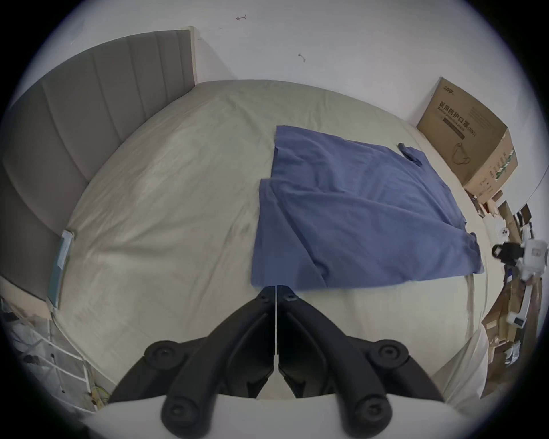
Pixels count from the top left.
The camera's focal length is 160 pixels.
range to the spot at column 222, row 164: 10.4 in
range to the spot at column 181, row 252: 7.0 in
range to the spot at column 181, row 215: 8.1 in
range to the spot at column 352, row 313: 6.4 in
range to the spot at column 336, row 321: 6.2 in
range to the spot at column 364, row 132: 16.5 in
